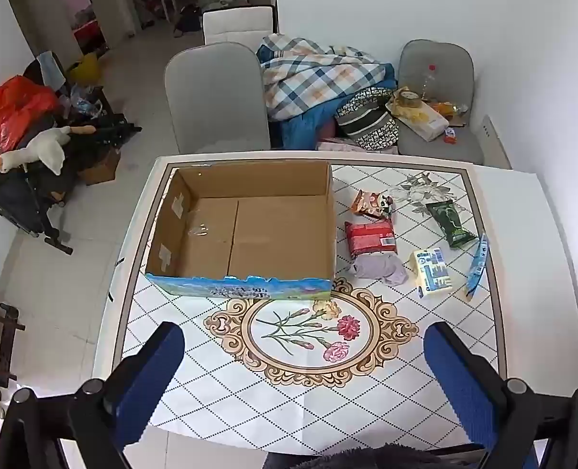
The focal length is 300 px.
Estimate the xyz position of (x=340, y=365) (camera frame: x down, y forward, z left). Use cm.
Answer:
(23.7, 48.5, -9.2)

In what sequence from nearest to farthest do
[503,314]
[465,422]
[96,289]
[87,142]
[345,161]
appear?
[465,422] < [503,314] < [345,161] < [96,289] < [87,142]

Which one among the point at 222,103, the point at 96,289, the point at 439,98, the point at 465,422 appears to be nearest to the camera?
the point at 465,422

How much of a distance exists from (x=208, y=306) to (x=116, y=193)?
1587 mm

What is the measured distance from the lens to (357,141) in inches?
48.63

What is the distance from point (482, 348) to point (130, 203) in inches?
74.23

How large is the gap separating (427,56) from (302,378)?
53.35 inches

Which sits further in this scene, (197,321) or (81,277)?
(81,277)

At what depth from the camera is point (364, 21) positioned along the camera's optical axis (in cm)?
101.9

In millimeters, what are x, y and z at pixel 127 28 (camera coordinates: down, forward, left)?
(-3312, 3315, 2646)

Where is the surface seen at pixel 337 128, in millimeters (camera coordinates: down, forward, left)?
(-489, 1279, -219)

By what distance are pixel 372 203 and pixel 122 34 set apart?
5.125 meters

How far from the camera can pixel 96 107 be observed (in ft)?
5.837

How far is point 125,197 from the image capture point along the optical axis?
1688 mm

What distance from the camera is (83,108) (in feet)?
5.358

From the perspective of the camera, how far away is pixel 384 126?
1179mm

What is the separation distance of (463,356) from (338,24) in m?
1.399

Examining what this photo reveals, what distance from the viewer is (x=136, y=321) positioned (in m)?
0.551

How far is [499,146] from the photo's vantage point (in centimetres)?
95.0

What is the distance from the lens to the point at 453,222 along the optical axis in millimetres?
583

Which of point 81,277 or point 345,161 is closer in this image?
point 345,161

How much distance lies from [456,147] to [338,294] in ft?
3.255

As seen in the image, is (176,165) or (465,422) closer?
(465,422)
